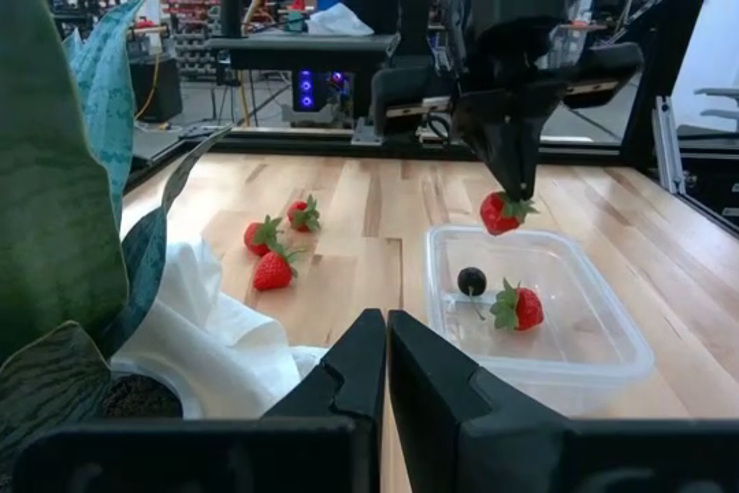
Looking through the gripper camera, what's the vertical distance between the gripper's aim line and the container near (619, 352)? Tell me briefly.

That's 4.0 inches down, gripper frame.

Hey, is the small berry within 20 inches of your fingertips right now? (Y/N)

Y

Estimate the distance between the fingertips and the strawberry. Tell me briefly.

10.8 inches.

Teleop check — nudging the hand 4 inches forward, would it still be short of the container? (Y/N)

Y

